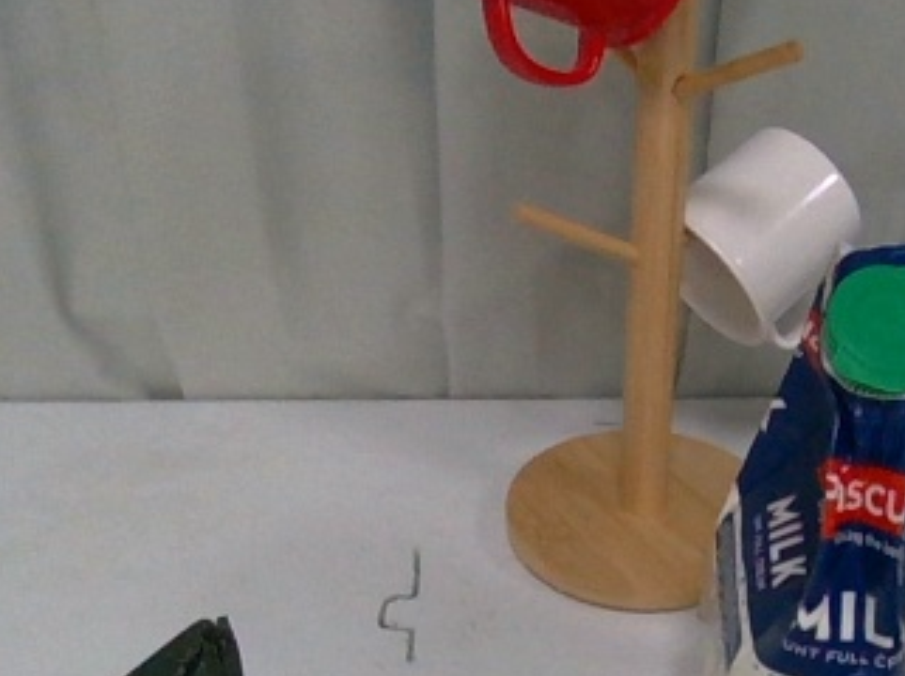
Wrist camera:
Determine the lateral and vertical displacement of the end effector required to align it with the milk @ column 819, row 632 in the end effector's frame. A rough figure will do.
right: 52 millimeters, then down: 124 millimeters
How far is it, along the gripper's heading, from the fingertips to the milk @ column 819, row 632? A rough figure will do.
about 138 millimeters
